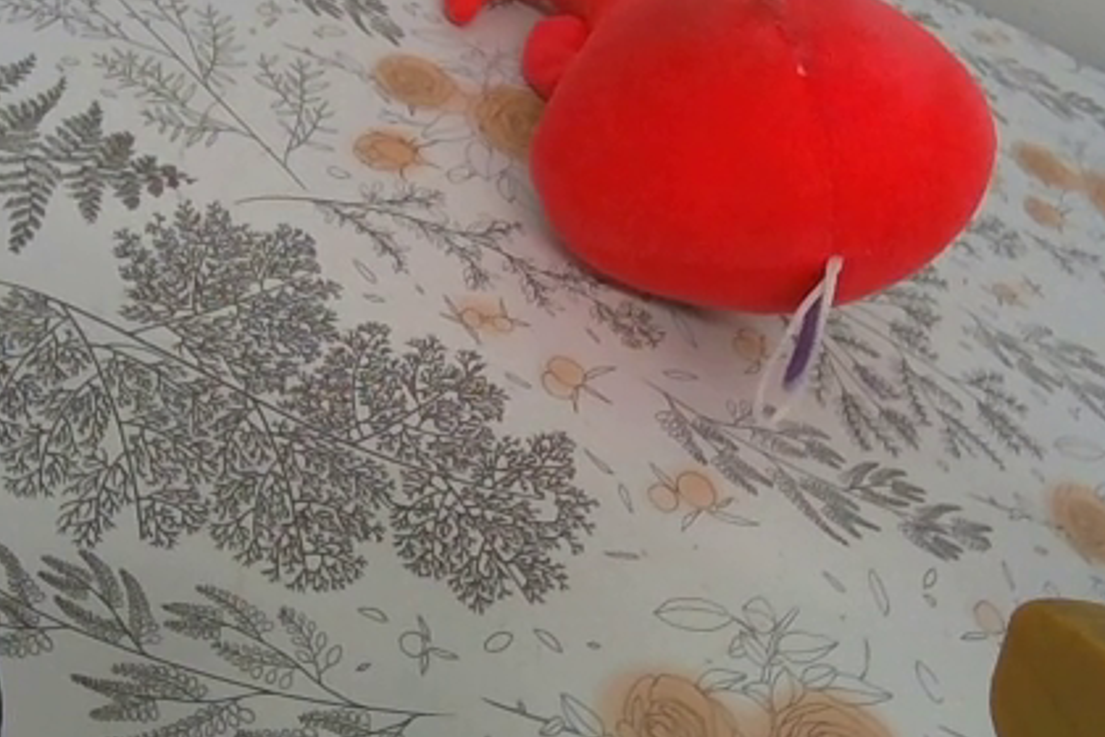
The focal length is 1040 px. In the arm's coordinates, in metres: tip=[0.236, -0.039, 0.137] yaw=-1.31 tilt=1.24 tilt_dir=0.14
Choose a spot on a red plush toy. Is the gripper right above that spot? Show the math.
Red plush toy: pixel (759, 140)
Going straight down, the gripper lands: below the image
Offset right in the image ~ 0.088 m
Offset up in the image ~ 0.165 m
Image right, in the arm's axes = (cos(yaw), sin(yaw)) = (cos(-1.31), sin(-1.31)) = (0.258, -0.966)
Image up, in the arm's axes = (-sin(yaw), cos(yaw)) = (0.966, 0.258)
Move = offset right * image right + offset up * image up = 0.088 * (0.258, -0.966) + 0.165 * (0.966, 0.258) = (0.182, -0.042) m
Goal = tip + move = (0.236, -0.039) + (0.182, -0.042) = (0.418, -0.081) m
Distance to move = sqrt(0.182**2 + (-0.042)**2) = 0.187 m
Lined up (within 0.02 m)? 0.187 >= 0.02, so no
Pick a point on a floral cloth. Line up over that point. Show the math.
Floral cloth: pixel (117, 306)
Going straight down, the gripper lands: below the image
Offset right in the image ~ -0.055 m
Offset up in the image ~ 0.137 m
Image right, in the arm's axes = (cos(yaw), sin(yaw)) = (cos(-1.31), sin(-1.31)) = (0.258, -0.966)
Image up, in the arm's axes = (-sin(yaw), cos(yaw)) = (0.966, 0.258)
Move = offset right * image right + offset up * image up = -0.055 * (0.258, -0.966) + 0.137 * (0.966, 0.258) = (0.118, 0.088) m
Goal = tip + move = (0.236, -0.039) + (0.118, 0.088) = (0.354, 0.049) m
Distance to move = sqrt(0.118**2 + 0.088**2) = 0.147 m
Lined up already (within 0.02 m)? 0.147 >= 0.02, so no
